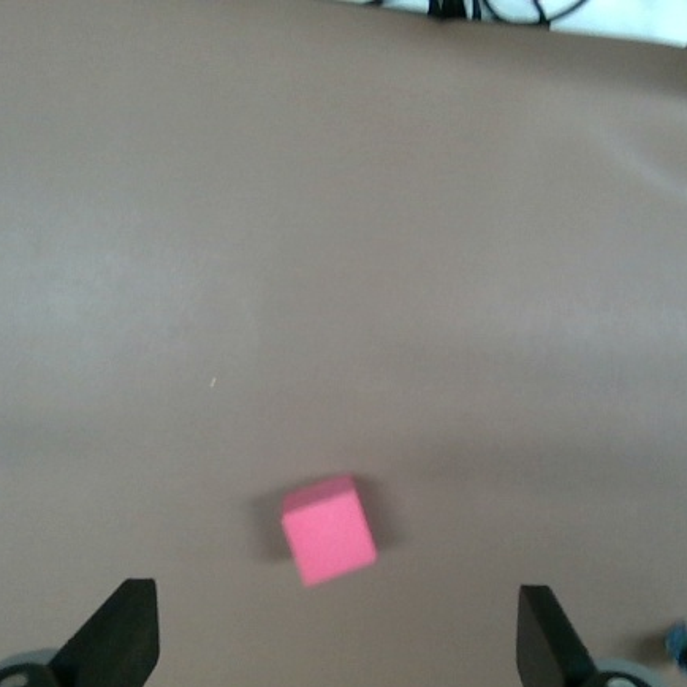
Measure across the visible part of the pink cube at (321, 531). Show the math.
True span ≈ 6.1 cm
Endpoints: (290, 542), (365, 517)
Span in pixels = √((365 - 290)² + (542 - 517)²) = 79 px
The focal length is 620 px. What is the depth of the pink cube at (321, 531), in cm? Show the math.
Depth = focal length · true span / span in pixels = 620 · 6.1 / 79 = 47.9 cm
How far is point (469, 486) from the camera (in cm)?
54.3
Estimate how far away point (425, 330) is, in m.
0.525
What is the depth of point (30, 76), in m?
0.475
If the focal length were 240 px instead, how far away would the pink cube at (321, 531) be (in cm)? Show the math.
Depth = focal length · true span / span in pixels = 240 · 6.1 / 79 = 18.5 cm
